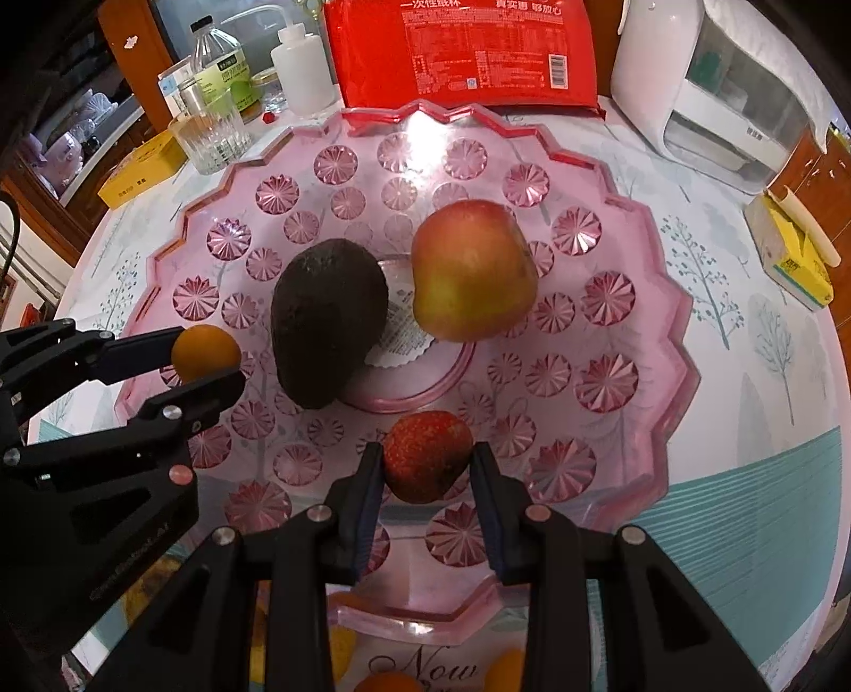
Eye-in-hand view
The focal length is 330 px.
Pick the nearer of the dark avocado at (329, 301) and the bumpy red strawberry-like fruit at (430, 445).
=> the bumpy red strawberry-like fruit
